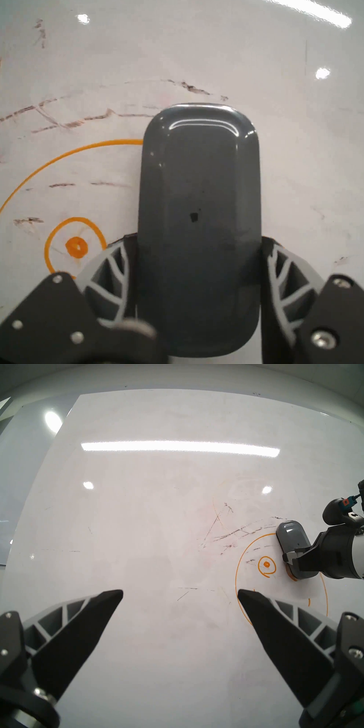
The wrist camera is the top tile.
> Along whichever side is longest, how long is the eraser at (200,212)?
0.129 m
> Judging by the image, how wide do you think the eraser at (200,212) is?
0.060 m
